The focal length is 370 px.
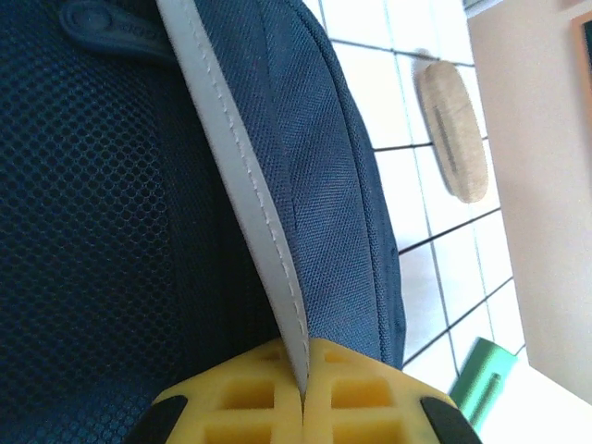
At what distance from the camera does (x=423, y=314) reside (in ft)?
1.204

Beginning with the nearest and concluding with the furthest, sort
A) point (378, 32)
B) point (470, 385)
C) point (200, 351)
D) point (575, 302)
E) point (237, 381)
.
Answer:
point (237, 381)
point (200, 351)
point (470, 385)
point (378, 32)
point (575, 302)

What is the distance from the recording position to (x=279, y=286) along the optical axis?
70mm

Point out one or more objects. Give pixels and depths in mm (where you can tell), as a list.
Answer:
- tan oval case (453, 129): 385 mm
- mesh panel (92, 231)
- student bag (351, 185)
- white-tiled counter (371, 88): 348 mm

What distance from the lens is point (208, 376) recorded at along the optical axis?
7.1 centimetres

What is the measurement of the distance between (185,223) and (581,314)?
2.097ft

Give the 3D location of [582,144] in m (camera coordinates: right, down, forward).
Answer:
(0.393, -0.108, 0.495)

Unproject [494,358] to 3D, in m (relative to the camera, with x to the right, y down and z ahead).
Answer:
(0.125, 0.084, 0.226)

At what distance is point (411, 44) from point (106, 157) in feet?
1.325

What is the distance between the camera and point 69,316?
0.079 metres

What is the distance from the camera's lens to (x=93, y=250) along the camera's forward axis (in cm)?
8.2

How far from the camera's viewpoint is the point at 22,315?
74 millimetres

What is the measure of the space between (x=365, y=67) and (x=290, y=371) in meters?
0.333

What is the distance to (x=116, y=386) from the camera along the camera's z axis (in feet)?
0.275

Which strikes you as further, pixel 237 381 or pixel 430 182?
pixel 430 182

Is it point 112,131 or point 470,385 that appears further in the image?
point 470,385

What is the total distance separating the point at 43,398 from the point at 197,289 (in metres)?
0.039

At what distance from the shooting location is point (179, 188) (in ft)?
0.310
